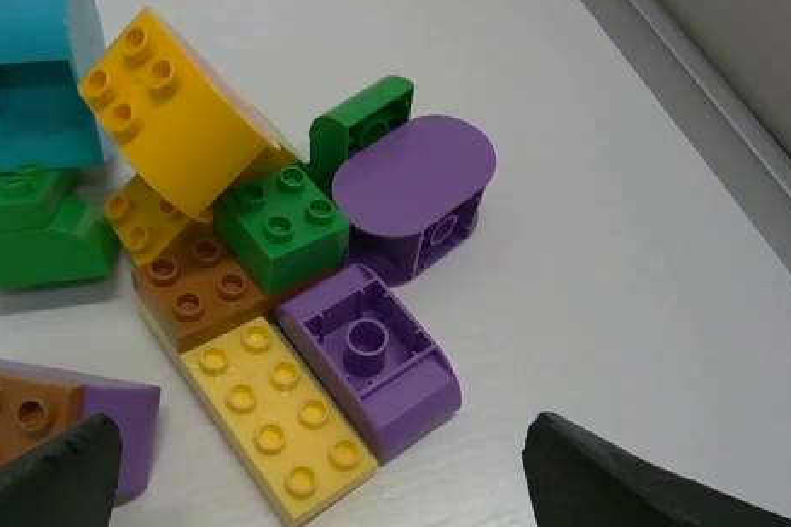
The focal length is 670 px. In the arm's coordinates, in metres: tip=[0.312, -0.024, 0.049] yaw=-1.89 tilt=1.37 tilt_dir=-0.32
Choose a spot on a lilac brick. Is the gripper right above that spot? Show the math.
Lilac brick: pixel (130, 403)
Spot straight below the gripper: (317, 498)
Offset right in the picture ≈ -0.055 m
Offset up in the picture ≈ 0.026 m
Picture right, in the arm's axes = (cos(yaw), sin(yaw)) = (cos(-1.89), sin(-1.89)) = (-0.314, -0.949)
Picture up, in the arm's axes = (-sin(yaw), cos(yaw)) = (0.949, -0.314)
Move = offset right × picture right + offset up × picture up = -0.055 × (-0.314, -0.949) + 0.026 × (0.949, -0.314) = (0.042, 0.044) m
New position = tip + move = (0.312, -0.024) + (0.042, 0.044) = (0.354, 0.020) m
Distance to move = √(0.042² + 0.044²) = 0.061 m
Lined up (within 0.02 m)? 0.061 ≥ 0.02, so no
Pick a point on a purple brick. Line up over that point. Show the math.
Purple brick: pixel (392, 381)
Spot straight below the gripper: (317, 498)
Offset right in the picture ≈ 0.023 m
Offset up in the picture ≈ 0.034 m
Picture right, in the arm's axes = (cos(yaw), sin(yaw)) = (cos(-1.89), sin(-1.89)) = (-0.314, -0.949)
Picture up, in the arm's axes = (-sin(yaw), cos(yaw)) = (0.949, -0.314)
Move = offset right × picture right + offset up × picture up = 0.023 × (-0.314, -0.949) + 0.034 × (0.949, -0.314) = (0.025, -0.033) m
New position = tip + move = (0.312, -0.024) + (0.025, -0.033) = (0.337, -0.057) m
Distance to move = √(0.025² + (-0.033)²) = 0.041 m
Lined up already (within 0.02 m)? 0.041 ≥ 0.02, so no
